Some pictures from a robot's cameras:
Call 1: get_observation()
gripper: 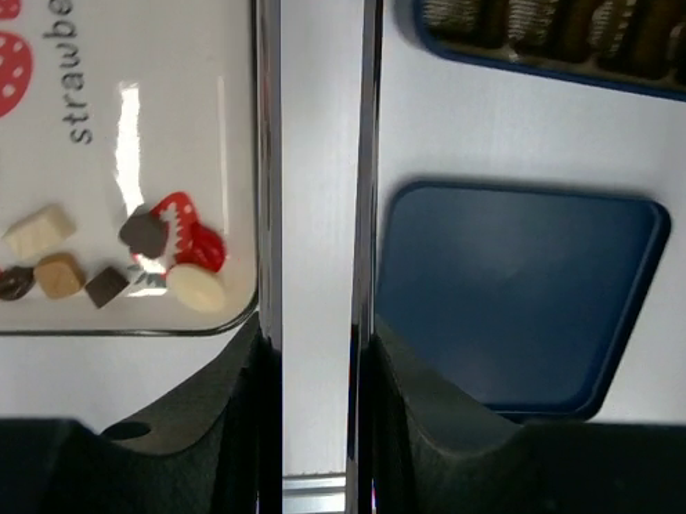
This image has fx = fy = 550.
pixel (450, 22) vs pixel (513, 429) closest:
pixel (513, 429)
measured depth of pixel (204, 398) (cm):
8.7
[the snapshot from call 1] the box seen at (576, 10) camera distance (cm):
28.9
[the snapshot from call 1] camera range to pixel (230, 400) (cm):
8.6
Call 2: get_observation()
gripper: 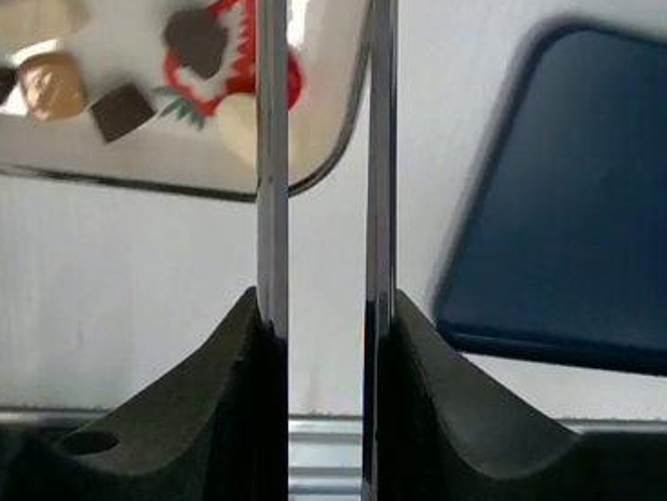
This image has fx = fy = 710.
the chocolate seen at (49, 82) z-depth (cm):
29.0
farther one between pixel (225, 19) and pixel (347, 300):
pixel (347, 300)
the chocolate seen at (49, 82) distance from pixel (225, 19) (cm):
7.7
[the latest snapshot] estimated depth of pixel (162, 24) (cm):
29.1
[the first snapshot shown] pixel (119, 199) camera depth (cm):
32.0
